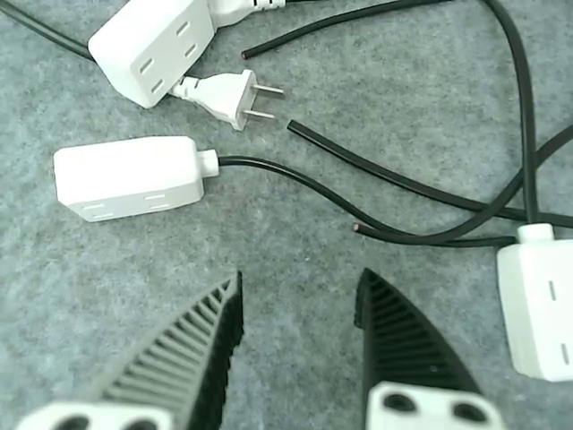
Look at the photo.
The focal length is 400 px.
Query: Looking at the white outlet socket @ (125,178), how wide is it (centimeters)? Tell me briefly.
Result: The white outlet socket @ (125,178): about 3.0 centimeters.
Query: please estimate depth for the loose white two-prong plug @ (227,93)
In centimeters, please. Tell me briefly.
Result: Looks like 17.4 centimeters.
